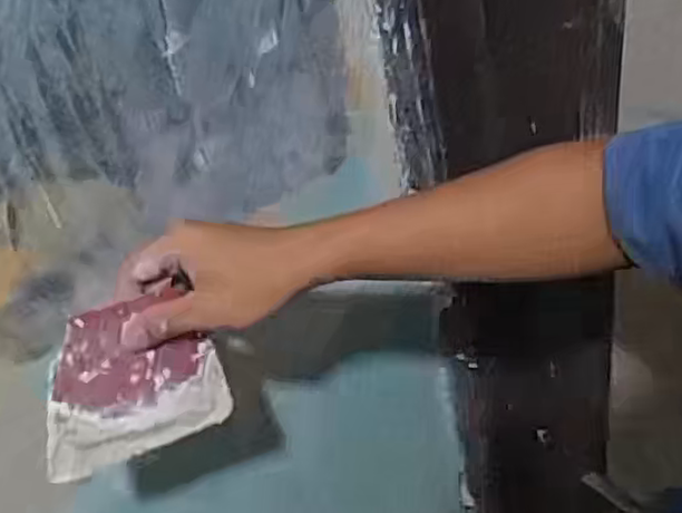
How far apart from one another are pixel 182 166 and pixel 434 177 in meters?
0.268

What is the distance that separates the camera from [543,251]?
49.2cm

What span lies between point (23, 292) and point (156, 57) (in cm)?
18.4

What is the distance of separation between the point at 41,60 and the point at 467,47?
33.9 centimetres

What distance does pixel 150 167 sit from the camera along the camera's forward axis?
0.526m

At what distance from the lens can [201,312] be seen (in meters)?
0.481

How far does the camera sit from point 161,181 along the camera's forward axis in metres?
0.537

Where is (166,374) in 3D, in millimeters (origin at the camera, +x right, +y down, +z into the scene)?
(-119, 77, 507)

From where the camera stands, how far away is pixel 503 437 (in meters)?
1.072

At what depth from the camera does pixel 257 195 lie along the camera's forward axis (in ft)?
1.998

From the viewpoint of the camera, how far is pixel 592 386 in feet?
2.984

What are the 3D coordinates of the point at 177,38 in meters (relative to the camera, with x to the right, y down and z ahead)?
(-0.114, -0.152, 0.491)

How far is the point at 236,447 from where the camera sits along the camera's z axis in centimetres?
74.0

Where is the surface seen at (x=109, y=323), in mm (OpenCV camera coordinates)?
(-149, 41, 476)

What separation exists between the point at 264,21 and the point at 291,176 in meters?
0.144

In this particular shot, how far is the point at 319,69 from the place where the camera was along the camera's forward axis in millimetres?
598

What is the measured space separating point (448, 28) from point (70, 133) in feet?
1.007

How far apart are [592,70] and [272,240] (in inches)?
13.31
